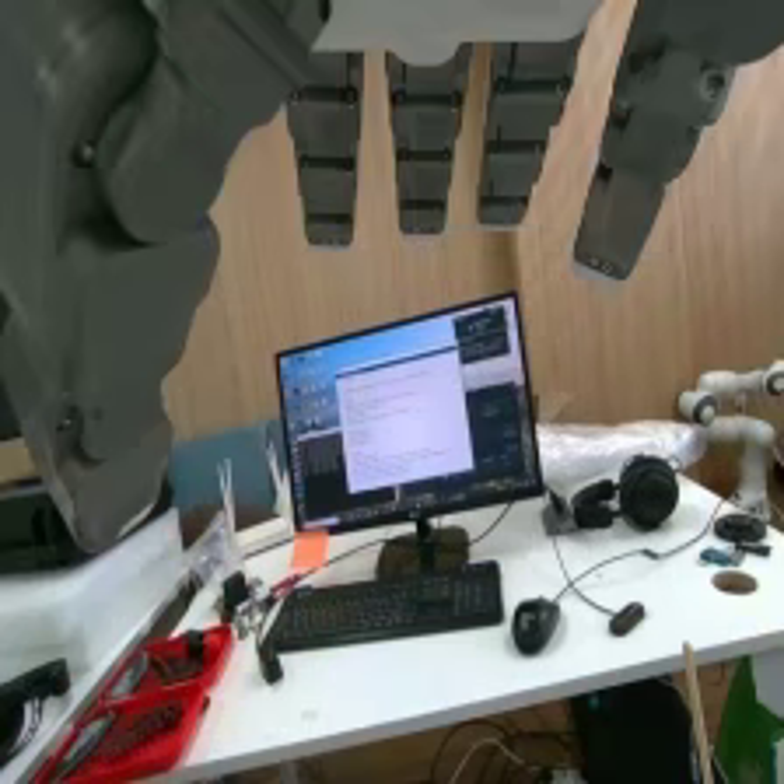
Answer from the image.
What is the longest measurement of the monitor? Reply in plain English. Approximately 0.527 metres.
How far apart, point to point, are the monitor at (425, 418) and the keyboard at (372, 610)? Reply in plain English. Around 0.313 metres, point to point.
